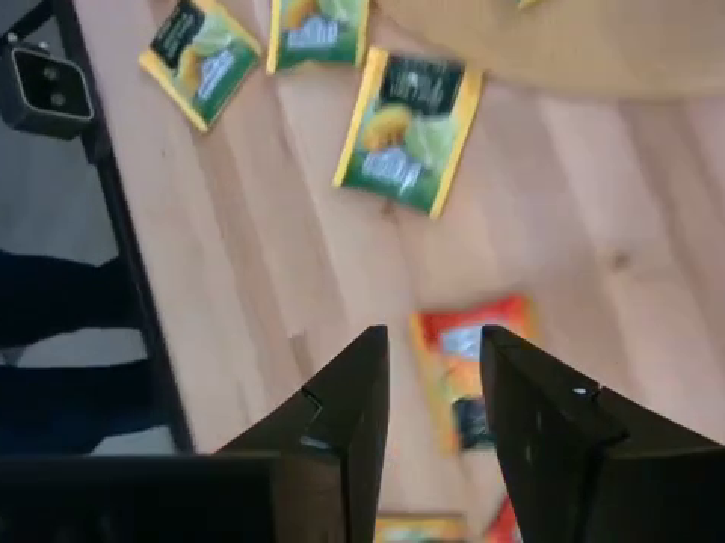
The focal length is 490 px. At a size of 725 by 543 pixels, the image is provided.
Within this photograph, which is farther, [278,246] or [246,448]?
[278,246]

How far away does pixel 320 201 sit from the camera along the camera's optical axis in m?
0.284

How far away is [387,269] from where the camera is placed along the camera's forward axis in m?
0.269

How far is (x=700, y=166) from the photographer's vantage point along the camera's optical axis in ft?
0.659

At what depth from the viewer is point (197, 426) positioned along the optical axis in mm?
336

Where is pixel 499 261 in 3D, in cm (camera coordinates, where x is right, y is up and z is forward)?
(6.9, 0.5, 24.2)

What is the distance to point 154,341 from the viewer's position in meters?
0.349

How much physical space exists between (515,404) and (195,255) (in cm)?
27.7

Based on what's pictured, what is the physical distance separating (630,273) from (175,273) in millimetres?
275

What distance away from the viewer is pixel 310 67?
0.928 feet

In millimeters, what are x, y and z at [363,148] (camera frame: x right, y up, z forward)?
(1, 67, 266)

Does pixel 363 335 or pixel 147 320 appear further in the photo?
pixel 147 320

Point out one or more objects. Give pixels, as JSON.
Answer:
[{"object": "red-pink sachet", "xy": [472, 382]}]

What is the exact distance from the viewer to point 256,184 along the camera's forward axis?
0.998 feet

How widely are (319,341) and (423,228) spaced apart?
91 mm

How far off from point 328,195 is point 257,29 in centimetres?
11.1

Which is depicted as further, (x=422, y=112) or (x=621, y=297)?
(x=422, y=112)

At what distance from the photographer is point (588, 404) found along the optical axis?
69 millimetres
